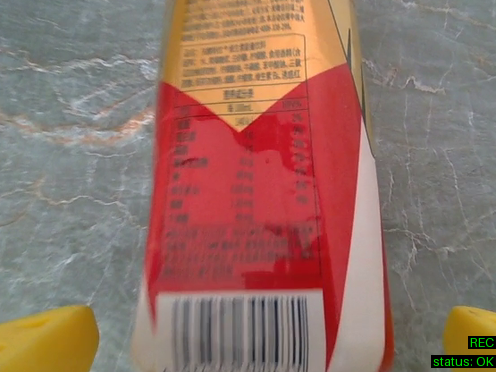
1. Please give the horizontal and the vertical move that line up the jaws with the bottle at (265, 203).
Left by 0.0 in, then up by 1.5 in
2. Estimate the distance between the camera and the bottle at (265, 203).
About 2.9 in
